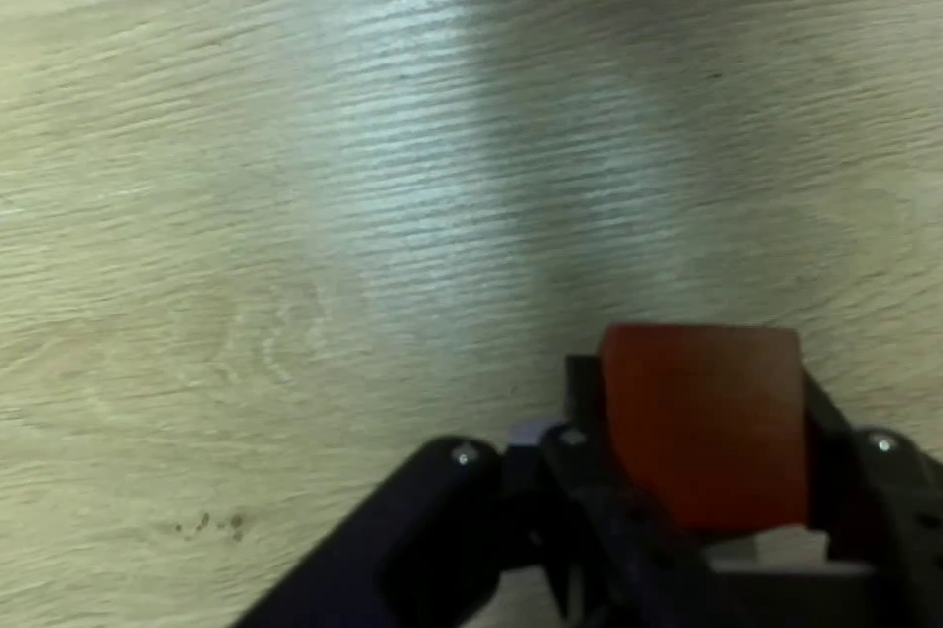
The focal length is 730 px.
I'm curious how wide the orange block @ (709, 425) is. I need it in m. 0.039 m.
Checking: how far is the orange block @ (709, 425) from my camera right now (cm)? 13.9 cm.
